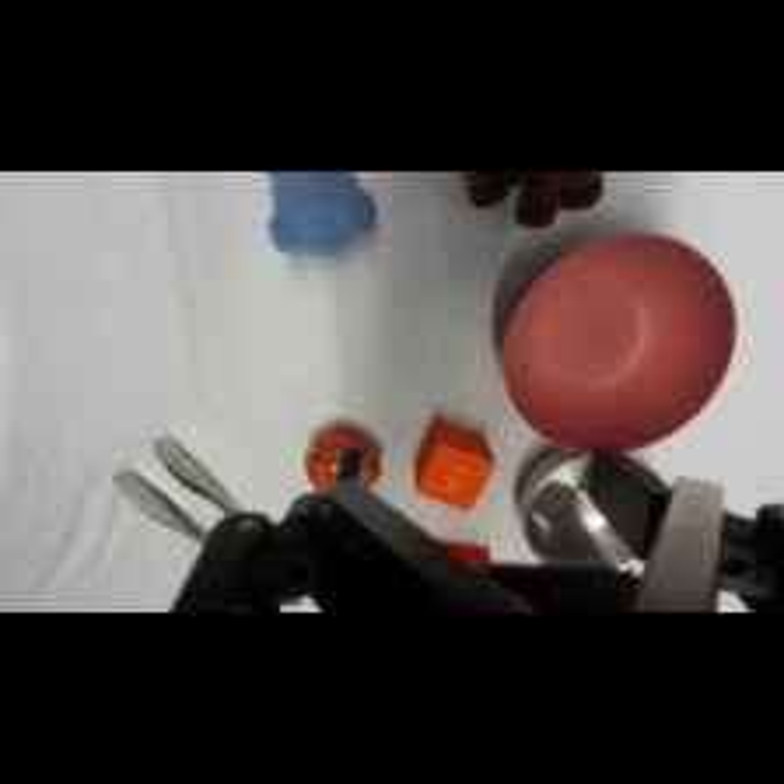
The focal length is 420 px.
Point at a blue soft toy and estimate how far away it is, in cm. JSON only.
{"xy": [316, 215], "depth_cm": 29.6}
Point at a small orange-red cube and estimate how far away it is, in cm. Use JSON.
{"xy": [456, 467], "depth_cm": 38.1}
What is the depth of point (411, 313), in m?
0.381
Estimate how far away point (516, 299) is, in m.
0.375
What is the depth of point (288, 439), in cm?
42.7
